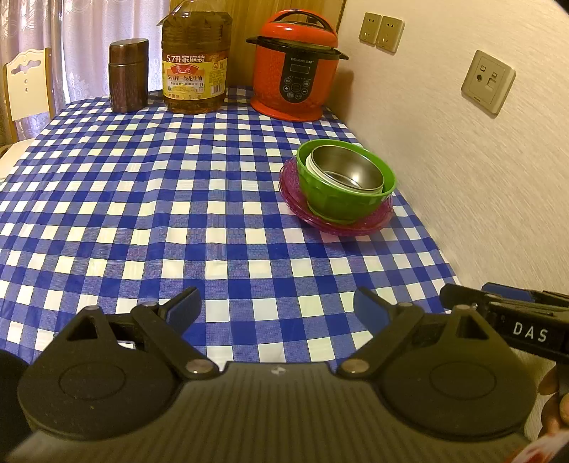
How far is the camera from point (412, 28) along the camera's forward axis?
1.291 feet

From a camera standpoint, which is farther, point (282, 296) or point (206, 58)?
point (206, 58)

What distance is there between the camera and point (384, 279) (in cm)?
35.3

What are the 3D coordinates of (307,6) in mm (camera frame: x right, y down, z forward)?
(91, -655, 592)

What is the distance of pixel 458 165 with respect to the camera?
36.8 cm

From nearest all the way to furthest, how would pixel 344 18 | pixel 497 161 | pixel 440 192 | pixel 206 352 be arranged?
1. pixel 206 352
2. pixel 497 161
3. pixel 440 192
4. pixel 344 18

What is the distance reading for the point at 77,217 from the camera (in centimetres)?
33.4

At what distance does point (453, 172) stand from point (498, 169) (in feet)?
0.314

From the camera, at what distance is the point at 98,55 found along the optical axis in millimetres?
1084

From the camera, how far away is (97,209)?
35.5cm

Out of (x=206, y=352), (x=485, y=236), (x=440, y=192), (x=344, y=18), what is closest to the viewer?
(x=206, y=352)

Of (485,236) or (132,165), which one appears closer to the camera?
(485,236)

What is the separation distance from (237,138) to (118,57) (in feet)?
1.304

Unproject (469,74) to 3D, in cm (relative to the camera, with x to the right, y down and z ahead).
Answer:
(31.8, -25.0, 29.8)

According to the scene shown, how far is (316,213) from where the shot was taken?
0.373 m

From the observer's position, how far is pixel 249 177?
46.7cm

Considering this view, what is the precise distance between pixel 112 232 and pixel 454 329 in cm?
39.9

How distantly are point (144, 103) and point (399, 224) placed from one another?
702 millimetres

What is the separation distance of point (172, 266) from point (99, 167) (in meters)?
0.288

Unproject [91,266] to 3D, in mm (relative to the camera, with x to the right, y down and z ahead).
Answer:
(-248, 55, 287)

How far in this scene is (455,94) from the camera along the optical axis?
0.343 m

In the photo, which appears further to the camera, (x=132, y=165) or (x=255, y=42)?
(x=255, y=42)

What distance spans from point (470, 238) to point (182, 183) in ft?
1.630
